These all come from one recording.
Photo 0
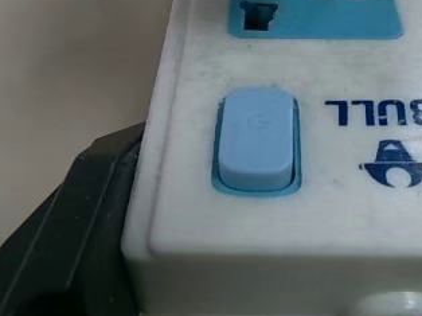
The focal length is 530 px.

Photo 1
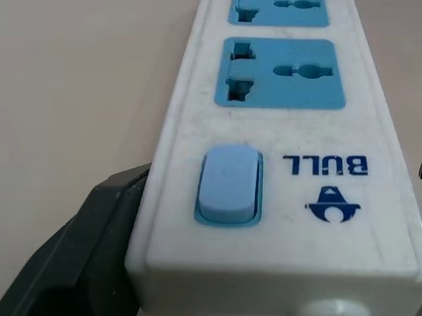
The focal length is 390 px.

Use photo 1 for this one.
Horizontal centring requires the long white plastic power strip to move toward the left.
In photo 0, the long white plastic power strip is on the right.
